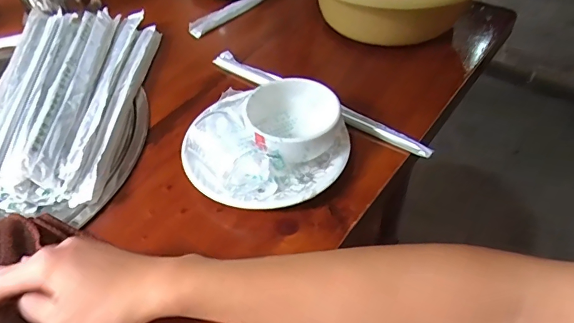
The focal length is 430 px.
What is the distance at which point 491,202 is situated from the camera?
55.18 inches

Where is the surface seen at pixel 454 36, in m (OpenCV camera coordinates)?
(0.235, -0.176, 0.618)

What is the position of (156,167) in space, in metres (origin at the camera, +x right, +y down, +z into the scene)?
(-0.135, 0.006, 0.445)

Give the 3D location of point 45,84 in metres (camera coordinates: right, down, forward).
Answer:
(-0.272, -0.087, 0.483)

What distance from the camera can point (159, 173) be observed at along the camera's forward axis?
43.9 centimetres

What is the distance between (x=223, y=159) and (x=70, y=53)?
275 millimetres

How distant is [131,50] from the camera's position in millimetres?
548

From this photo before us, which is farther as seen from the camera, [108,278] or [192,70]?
[192,70]

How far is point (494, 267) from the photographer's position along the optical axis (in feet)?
0.863

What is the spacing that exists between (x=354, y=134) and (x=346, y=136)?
40mm

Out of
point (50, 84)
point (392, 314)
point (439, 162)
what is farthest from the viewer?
point (439, 162)

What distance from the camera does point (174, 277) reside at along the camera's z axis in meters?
0.288

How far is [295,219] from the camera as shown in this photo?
1.301 ft

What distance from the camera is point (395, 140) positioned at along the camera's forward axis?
45.1 cm

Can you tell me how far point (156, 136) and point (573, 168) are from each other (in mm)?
1398

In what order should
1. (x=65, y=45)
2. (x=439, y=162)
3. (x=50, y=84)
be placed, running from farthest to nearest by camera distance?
(x=439, y=162), (x=65, y=45), (x=50, y=84)

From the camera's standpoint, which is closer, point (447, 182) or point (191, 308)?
point (191, 308)

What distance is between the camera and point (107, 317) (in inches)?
11.25

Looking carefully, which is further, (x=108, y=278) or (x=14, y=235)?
(x=14, y=235)

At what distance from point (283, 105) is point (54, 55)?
0.307 metres

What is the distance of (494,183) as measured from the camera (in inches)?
55.32

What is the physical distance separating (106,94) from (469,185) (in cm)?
118.8

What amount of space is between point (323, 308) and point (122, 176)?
26.4cm
